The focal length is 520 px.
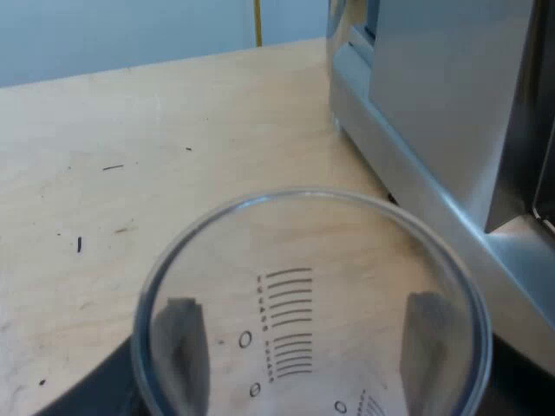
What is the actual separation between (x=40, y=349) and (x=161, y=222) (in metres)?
0.091

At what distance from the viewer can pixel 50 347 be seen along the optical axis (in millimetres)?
236

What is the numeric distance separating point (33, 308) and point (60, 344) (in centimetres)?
2.9

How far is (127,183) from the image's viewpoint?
0.323 meters

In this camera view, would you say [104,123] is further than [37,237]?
Yes

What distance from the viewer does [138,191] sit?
1.040ft

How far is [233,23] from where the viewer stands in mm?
838

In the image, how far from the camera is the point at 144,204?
0.308 m

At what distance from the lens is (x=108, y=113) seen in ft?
1.264

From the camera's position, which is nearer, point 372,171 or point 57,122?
point 372,171

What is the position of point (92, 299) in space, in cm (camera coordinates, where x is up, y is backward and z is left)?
(-3.8, -25.6, 9.3)

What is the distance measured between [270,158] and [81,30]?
581 millimetres

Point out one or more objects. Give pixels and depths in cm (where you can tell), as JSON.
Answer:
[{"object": "espresso machine", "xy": [434, 113], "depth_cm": 22.4}, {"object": "measuring glass", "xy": [308, 286]}]

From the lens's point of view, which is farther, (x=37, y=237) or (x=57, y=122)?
(x=57, y=122)

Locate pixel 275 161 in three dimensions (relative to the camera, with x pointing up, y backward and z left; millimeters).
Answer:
(38, -335, 6)

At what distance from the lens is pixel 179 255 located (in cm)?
9.7

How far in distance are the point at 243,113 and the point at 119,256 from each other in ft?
0.497

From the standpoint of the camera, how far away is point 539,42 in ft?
0.539
